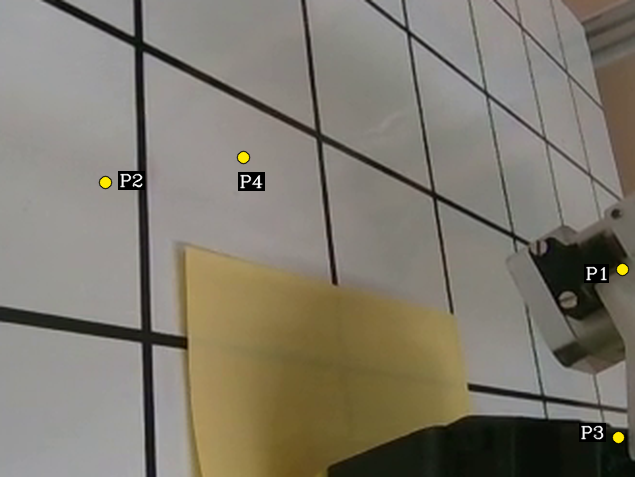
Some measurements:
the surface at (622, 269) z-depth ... 9.2 in
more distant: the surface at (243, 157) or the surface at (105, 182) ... the surface at (243, 157)
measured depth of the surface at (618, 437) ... 8.1 in
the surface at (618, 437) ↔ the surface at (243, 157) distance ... 6.1 in
